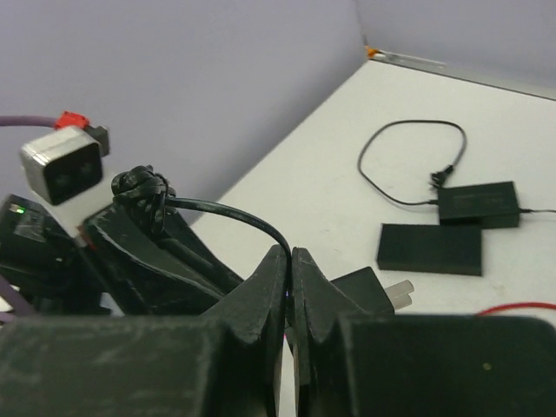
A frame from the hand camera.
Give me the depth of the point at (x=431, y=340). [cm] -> 3.2 cm
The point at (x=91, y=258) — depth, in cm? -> 27.2 cm
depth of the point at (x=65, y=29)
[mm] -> 554 mm
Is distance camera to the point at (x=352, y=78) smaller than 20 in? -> No
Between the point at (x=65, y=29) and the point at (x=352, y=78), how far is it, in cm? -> 57.4 cm
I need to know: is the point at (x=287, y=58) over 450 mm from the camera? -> Yes
